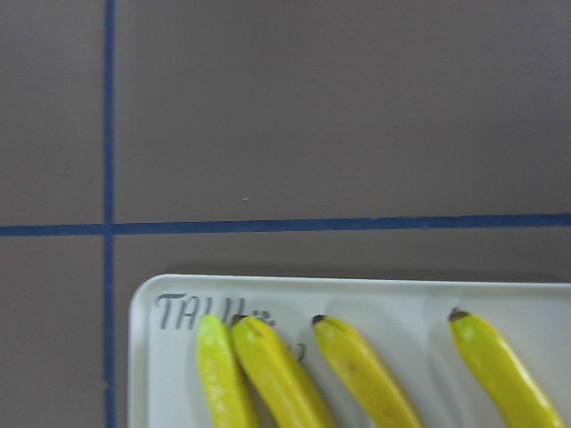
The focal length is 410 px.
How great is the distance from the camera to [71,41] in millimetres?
401

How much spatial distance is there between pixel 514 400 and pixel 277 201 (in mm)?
229

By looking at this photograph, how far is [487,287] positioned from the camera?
1.063 feet

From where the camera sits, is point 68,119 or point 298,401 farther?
point 68,119

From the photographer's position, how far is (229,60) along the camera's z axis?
1.235 ft

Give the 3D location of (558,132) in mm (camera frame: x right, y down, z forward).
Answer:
(218, -67, 332)

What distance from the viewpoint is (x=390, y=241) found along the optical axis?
0.34 meters

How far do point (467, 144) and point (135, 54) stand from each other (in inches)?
12.17

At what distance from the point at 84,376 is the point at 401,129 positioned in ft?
1.15

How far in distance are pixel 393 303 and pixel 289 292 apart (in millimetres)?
86

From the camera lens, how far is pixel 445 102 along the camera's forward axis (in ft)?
1.14

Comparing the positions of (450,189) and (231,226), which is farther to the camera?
(231,226)

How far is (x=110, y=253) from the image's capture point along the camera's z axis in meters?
0.38

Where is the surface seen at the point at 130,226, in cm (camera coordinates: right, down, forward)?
(-14.0, 0.9, 37.5)

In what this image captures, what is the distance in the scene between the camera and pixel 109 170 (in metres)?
0.38

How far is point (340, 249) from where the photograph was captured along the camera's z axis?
1.140ft

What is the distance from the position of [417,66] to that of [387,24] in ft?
0.15

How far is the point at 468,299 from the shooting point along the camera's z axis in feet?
1.08

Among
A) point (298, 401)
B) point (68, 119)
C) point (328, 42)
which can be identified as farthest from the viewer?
point (68, 119)

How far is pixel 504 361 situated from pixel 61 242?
1.250ft

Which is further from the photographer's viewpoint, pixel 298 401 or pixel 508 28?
pixel 508 28

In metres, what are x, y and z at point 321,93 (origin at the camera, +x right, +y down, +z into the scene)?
(0.031, -0.107, 0.362)

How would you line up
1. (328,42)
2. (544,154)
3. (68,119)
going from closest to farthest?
(544,154)
(328,42)
(68,119)
